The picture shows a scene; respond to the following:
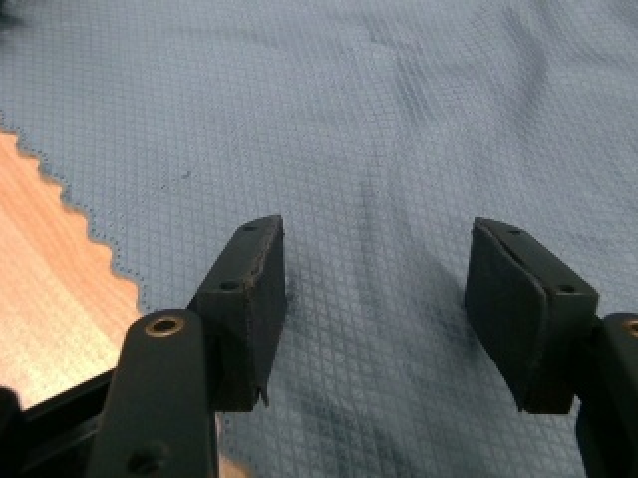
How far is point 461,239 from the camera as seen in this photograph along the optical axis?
0.117 meters

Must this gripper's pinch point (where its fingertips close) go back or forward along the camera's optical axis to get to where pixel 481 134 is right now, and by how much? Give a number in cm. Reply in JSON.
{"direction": "forward", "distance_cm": 2.1}

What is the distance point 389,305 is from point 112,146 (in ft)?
0.317

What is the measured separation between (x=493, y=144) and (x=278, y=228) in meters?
0.079

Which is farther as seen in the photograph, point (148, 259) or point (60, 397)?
point (148, 259)

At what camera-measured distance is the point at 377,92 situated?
0.466 feet

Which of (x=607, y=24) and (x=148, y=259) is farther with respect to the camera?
(x=607, y=24)

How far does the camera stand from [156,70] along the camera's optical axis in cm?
15.0

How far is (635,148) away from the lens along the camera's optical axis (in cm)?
12.9

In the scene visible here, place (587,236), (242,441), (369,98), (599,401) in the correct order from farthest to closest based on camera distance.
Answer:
1. (369,98)
2. (587,236)
3. (242,441)
4. (599,401)

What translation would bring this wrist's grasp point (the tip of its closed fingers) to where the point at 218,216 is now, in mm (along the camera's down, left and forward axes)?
(-13, 43, 11)

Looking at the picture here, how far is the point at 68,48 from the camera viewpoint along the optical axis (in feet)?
0.515

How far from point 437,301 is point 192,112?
9.5cm

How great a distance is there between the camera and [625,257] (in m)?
0.112

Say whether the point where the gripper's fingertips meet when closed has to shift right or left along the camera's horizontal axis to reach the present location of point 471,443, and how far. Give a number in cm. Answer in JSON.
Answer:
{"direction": "right", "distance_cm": 1.9}

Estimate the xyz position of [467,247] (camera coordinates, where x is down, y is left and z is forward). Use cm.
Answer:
(0.2, -4.0, 11.5)

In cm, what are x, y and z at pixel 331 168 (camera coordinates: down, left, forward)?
(-2.1, -0.4, 12.9)

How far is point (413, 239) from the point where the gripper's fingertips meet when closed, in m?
0.014

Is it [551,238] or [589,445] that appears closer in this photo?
[589,445]

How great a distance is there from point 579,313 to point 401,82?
0.103m

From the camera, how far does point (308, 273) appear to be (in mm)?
114

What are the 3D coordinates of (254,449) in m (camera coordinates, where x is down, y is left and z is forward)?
(0.046, 0.014, 0.095)

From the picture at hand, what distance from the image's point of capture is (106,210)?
0.410 feet

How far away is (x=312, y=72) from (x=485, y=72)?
60mm

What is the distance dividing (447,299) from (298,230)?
44mm

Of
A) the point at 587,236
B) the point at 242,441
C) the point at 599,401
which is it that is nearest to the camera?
the point at 599,401

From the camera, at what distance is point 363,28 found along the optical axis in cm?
15.7
